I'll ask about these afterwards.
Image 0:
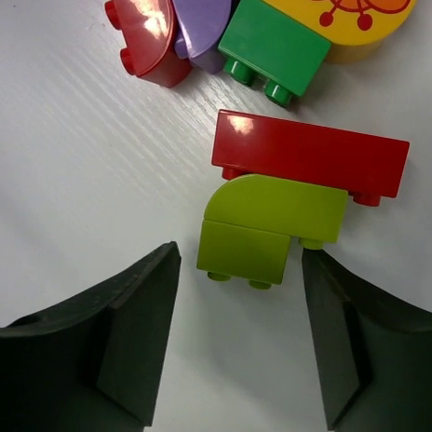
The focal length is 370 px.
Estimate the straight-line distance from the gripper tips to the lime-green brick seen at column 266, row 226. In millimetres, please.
27

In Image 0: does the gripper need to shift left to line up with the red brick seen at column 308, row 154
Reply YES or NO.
NO

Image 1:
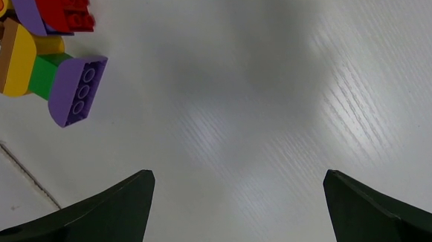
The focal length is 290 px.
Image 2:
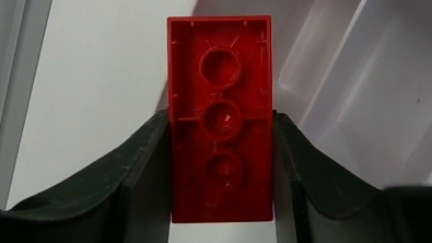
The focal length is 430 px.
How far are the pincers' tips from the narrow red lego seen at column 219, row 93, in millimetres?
20

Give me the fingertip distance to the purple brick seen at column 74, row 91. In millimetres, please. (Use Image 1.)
164

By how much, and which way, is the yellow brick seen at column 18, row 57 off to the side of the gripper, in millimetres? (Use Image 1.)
left: 173

